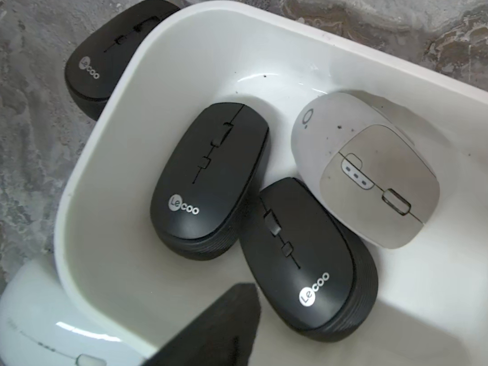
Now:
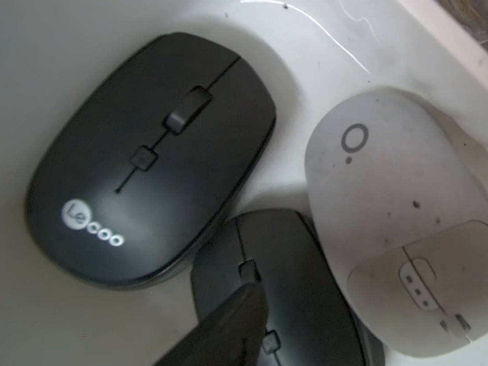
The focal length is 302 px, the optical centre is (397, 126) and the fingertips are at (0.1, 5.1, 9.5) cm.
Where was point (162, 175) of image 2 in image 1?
[214, 168]
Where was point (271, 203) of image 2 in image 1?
[277, 179]
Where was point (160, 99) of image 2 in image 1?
[208, 134]
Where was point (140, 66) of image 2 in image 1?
[197, 123]
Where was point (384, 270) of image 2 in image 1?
[333, 170]
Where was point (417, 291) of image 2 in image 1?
[355, 175]
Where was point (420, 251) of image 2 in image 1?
[348, 150]
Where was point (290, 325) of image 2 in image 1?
[297, 237]
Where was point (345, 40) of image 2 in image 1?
[297, 78]
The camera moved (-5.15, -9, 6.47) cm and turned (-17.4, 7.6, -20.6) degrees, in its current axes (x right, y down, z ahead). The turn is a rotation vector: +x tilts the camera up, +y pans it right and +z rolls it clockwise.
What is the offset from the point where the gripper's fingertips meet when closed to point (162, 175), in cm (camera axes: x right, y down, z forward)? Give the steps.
Match in image 1: (214, 168)
Lens distortion: small
With the camera's turn undone = (214, 168) rotated by (17.4, -7.6, 20.6) degrees = (160, -8)
Disparity in y = -8 - 175 = -183 px
Pixels from centre = -8 - 126 = -134 px
Depth = (focal length · move down - pixels from centre · move ahead) / disparity = (302 · (-9) - (-134) · 6.47) / (-183) = (-2718 - (-866.98)) / (-183) = -1851.02 / (-183) = 10.1 cm
Right of the camera ≈ -7.8 cm
Down from the camera ≈ 1.5 cm
Offset = (right, down, depth) - fingertips = (-7.8, 1.5, 10.1) - (0.1, 5.1, 9.5) = (-7.9, -3.6, 0.6) cm
Between the fingers? no
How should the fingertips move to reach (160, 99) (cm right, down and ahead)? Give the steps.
Match in image 1: (208, 134)
Lens distortion: small
With the camera's turn undone = (208, 134) rotated by (17.4, -7.6, 20.6) degrees = (158, -52)
Disparity in y = -52 - 99 = -151 px
Pixels from centre = -52 - 126 = -178 px
Depth = (focal length · move down - pixels from centre · move ahead) / disparity = (302 · (-9) - (-178) · 6.47) / (-151) = (-2718 - (-1151.66)) / (-151) = -1566.34 / (-151) = 10.4 cm
Right of the camera = (x - centre x) · depth / focal length = (160 - 397) · 10.4 / 302 = -8.2 cm
Down from the camera = (y - centre y) · depth / focal length = (99 - 126) · 10.4 / 302 = -0.9 cm
Offset = (right, down, depth) - fingertips = (-8.2, -0.9, 10.4) - (0.1, 5.1, 9.5) = (-8.3, -6.0, 0.9) cm
Between the fingers? no
